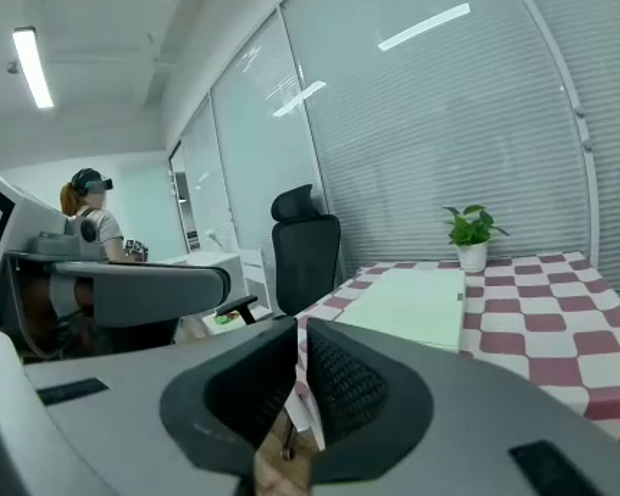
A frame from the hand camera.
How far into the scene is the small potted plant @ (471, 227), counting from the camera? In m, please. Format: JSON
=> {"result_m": 0.618}
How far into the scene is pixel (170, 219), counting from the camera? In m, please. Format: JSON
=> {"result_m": 3.143}
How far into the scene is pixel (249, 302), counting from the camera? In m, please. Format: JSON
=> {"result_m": 1.218}
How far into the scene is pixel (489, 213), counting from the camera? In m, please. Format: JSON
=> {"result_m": 0.654}
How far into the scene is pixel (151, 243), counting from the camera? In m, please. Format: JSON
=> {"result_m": 2.990}
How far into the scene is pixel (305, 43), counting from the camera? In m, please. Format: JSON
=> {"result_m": 0.885}
